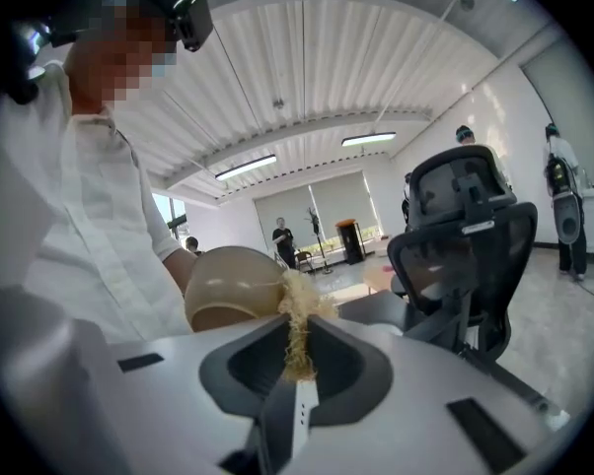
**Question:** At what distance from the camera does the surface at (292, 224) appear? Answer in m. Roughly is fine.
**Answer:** The camera is 4.02 m from the surface at (292, 224).

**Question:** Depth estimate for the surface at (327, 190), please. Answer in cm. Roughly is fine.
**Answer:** The camera is 396 cm from the surface at (327, 190).

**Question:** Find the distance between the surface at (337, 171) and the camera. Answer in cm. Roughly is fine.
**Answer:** Roughly 388 cm from the viewpoint.

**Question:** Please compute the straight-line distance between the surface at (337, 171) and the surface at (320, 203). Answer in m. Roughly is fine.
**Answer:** Roughly 1.04 m.

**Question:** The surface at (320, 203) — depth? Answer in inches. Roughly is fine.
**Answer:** Its depth is about 157 in.

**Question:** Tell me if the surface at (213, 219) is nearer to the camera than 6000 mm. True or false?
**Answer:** true

